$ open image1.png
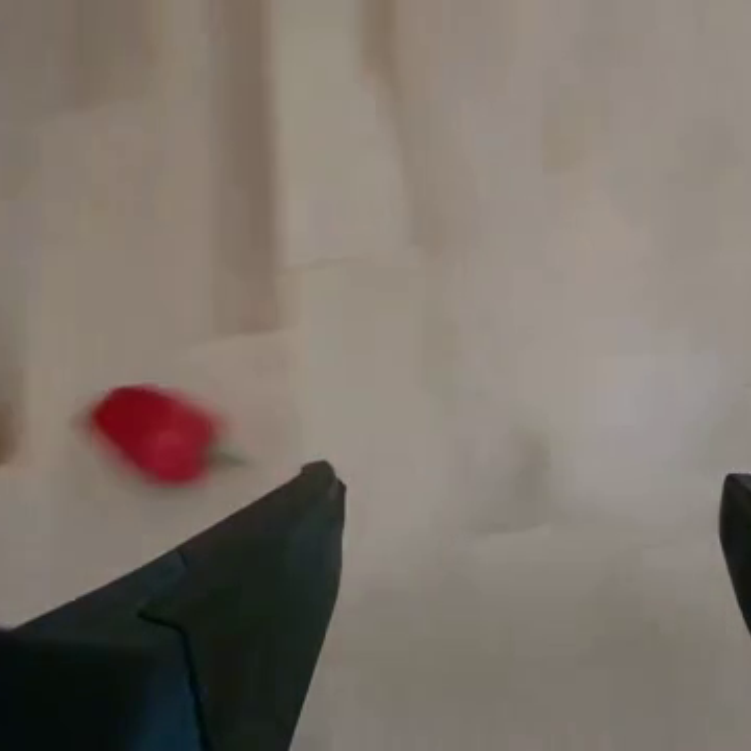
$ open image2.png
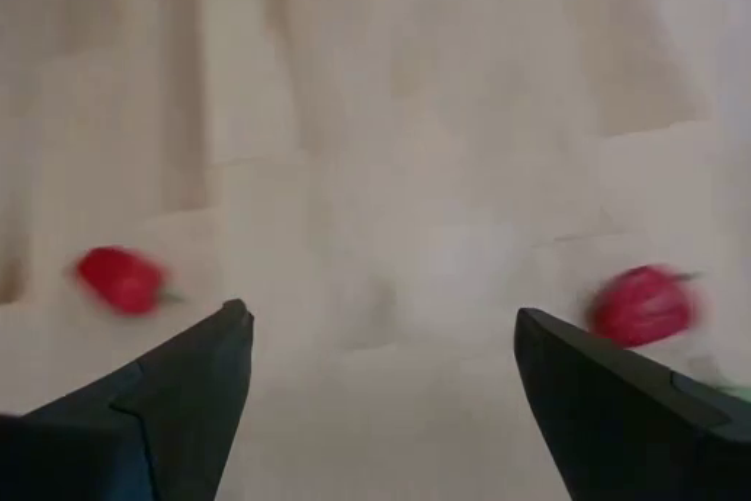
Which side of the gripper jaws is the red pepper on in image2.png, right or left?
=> left
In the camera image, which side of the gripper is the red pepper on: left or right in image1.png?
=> left
